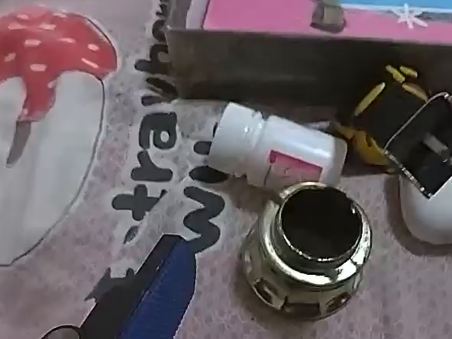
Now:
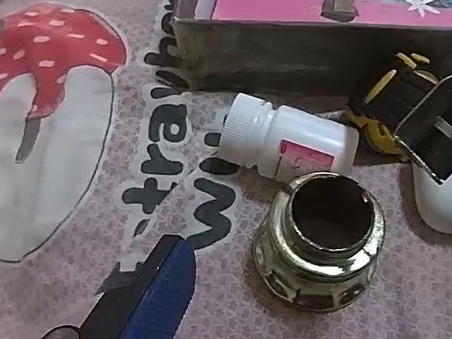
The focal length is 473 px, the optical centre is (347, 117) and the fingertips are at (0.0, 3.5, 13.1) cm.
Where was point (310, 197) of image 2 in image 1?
[299, 207]
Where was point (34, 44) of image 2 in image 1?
[25, 47]
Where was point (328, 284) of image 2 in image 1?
[316, 292]
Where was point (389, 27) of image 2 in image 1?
[377, 40]
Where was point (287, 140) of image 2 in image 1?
[276, 151]
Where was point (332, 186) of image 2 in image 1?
[321, 197]
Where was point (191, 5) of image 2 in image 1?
[183, 13]
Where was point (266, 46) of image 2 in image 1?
[255, 56]
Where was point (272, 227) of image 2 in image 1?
[261, 235]
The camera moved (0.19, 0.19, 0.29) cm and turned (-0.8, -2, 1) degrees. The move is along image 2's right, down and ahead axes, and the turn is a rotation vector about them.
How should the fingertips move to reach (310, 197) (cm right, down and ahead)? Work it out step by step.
Match in image 1: (299, 207)
Lens distortion: small
Without the rotation = (299, 207) rotated by (0.8, 2, -1) degrees = (317, 201)
Parallax in x = 317 − 310 = 7 px, too small to triangulate
Depth ≈ 14.3 cm
Right of the camera = (x − centre x) × depth / focal length = (310 − 347) × 14.3 / 473 = -1.1 cm
Down from the camera = (y − centre y) × depth / focal length = (197 − 117) × 14.3 / 473 = 2.4 cm
From the fingertips = (right, down, depth) − fingertips = (-1.1, 2.4, 14.3) − (0.0, 3.5, 13.1) = (-1.1, -1.1, 1.2) cm
Between the fingers? maybe
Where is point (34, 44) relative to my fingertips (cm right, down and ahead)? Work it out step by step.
Match in image 1: (25, 47)
Lens distortion: too large to triangulate
Depth ≈ 19.5 cm
Right of the camera ≈ -15.5 cm
Down from the camera ≈ -3.6 cm
From the fingertips = (right, down, depth) − fingertips = (-15.5, -3.6, 19.5) − (0.0, 3.5, 13.1) = (-15.5, -7.1, 6.4) cm
Between the fingers? no
